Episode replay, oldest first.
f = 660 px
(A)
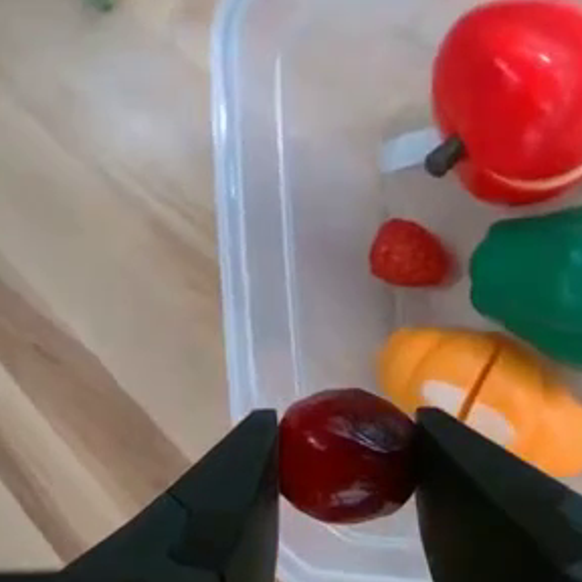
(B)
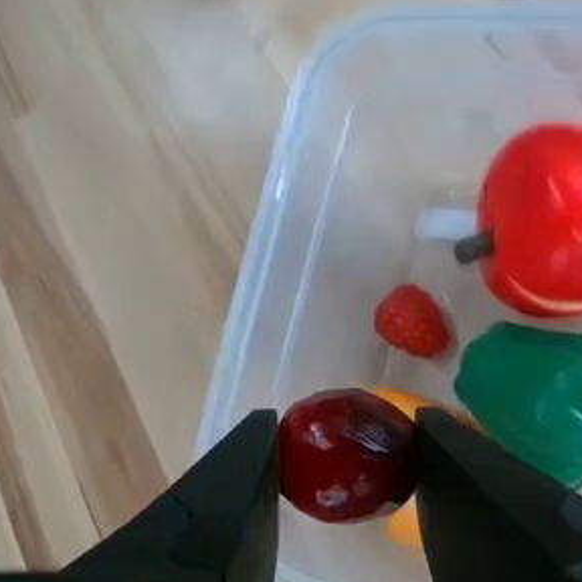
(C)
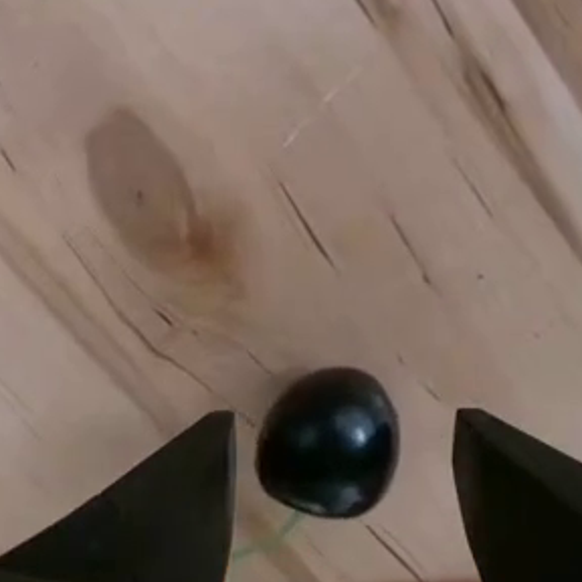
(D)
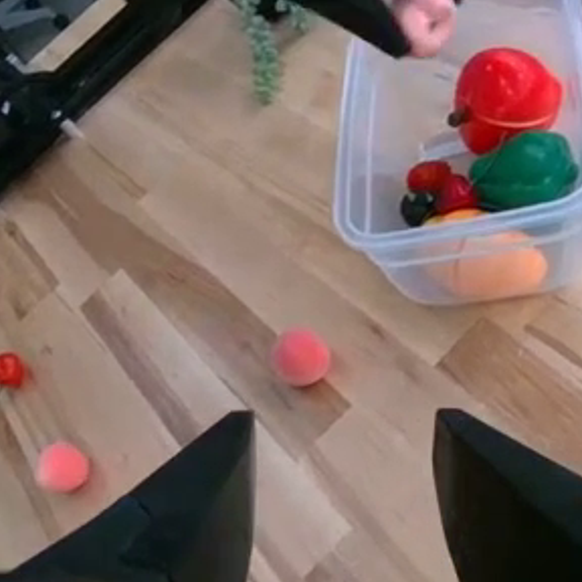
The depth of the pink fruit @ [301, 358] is 363 mm.
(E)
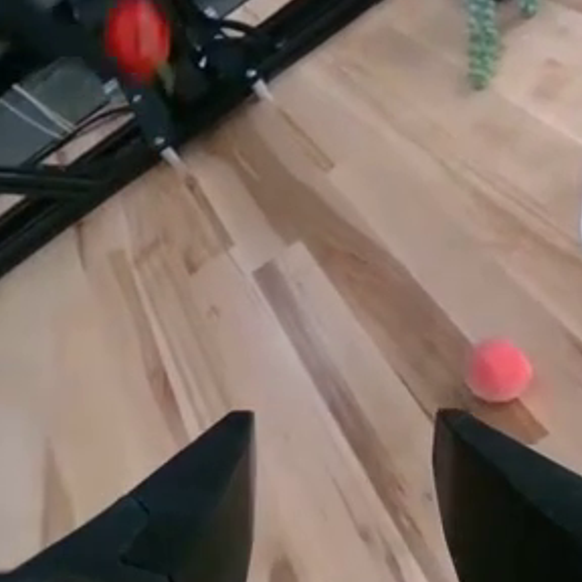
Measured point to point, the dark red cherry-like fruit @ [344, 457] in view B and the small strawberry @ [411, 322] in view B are 142 mm apart.
